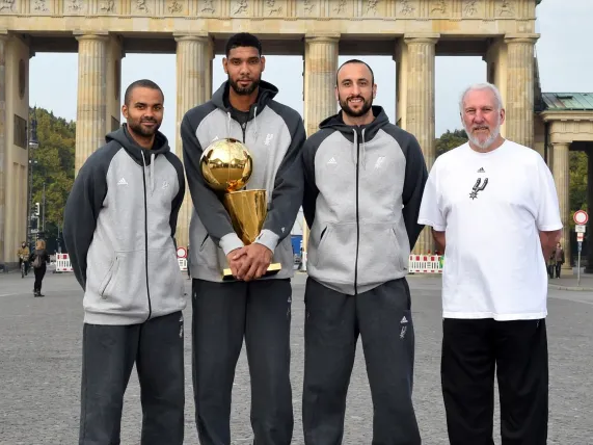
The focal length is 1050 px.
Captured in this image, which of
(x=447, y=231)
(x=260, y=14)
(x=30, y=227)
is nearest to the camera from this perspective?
(x=447, y=231)

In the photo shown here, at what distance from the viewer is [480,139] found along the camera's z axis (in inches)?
221

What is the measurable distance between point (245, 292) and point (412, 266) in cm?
4583

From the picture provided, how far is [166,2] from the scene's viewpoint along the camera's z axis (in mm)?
57146

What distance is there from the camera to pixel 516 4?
57.1 m

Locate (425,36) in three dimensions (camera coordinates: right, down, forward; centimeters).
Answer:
(695, -1001, 5682)

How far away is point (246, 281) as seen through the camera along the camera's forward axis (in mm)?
5921

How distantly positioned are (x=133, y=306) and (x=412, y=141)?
1.89 m

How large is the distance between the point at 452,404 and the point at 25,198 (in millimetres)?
57701

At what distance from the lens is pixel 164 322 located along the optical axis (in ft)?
19.8

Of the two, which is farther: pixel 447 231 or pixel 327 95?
pixel 327 95

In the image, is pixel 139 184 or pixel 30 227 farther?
pixel 30 227

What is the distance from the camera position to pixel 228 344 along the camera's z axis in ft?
19.9

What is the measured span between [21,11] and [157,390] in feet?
177

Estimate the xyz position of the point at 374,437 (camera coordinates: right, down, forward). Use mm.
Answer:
(451, 1241, 6091)

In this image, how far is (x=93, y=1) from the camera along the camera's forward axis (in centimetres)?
5698

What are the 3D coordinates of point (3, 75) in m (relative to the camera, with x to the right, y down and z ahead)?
(-15.78, -7.92, 56.66)

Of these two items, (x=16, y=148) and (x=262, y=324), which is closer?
(x=262, y=324)

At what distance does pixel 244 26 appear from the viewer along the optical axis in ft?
187

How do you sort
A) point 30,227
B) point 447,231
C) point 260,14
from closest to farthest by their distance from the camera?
point 447,231 → point 260,14 → point 30,227

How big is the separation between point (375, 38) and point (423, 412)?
52.0 metres

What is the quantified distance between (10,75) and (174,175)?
54.3m

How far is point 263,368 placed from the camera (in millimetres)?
6066
